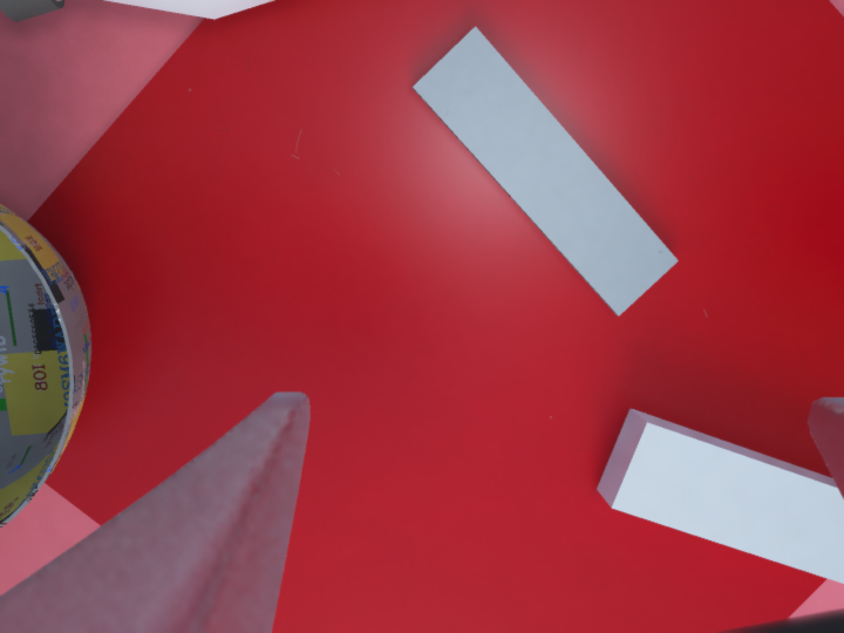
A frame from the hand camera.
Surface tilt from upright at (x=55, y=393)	90°
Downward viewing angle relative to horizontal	79°
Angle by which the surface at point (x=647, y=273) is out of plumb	90°
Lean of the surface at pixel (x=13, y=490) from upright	11°
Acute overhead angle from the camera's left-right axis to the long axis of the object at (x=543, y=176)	47°
